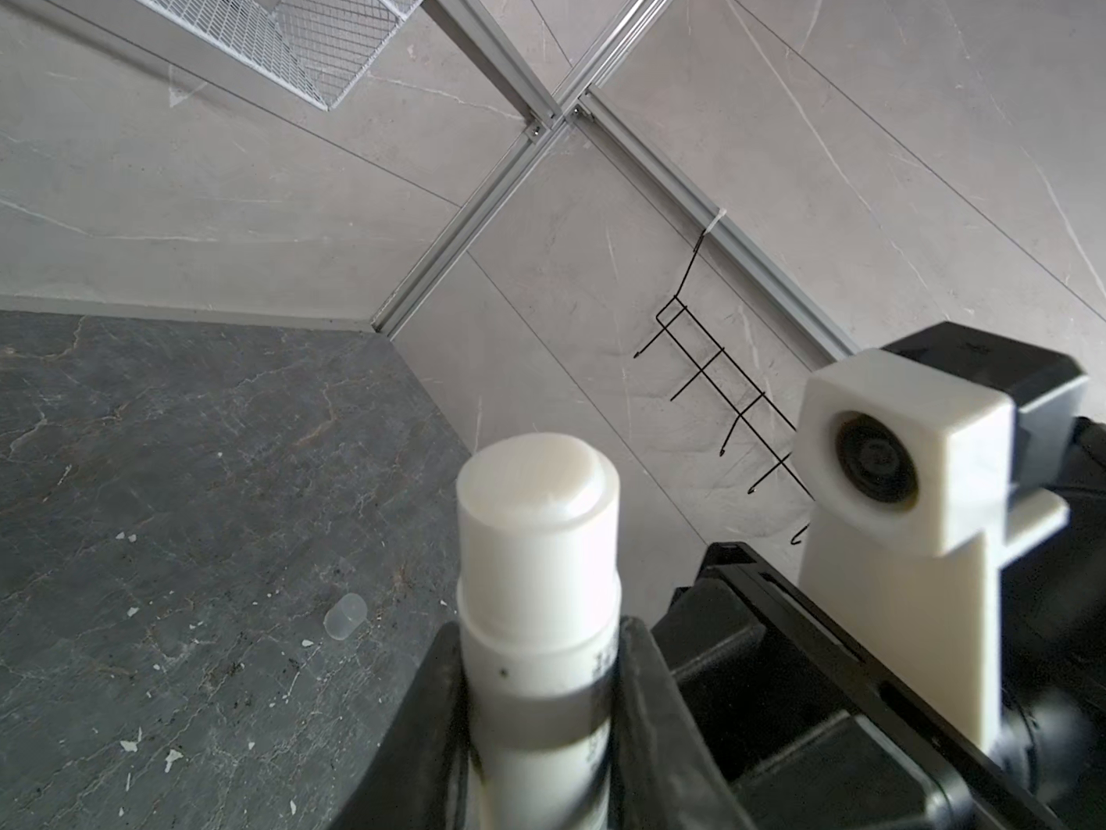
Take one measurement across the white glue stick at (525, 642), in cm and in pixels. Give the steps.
Real span ≈ 2.2 cm
Endpoints: (462, 642), (616, 642)
Span in the image = 616 - 462 = 154 px
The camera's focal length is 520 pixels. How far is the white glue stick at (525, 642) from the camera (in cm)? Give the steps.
Distance from the camera = focal length × real span / span in the image = 520 × 2.2 / 154 = 7.4 cm
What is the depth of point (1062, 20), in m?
0.585
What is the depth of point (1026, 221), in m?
0.600
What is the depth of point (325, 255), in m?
0.692
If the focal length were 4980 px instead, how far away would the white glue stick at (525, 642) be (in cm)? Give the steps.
Distance from the camera = focal length × real span / span in the image = 4980 × 2.2 / 154 = 71.1 cm
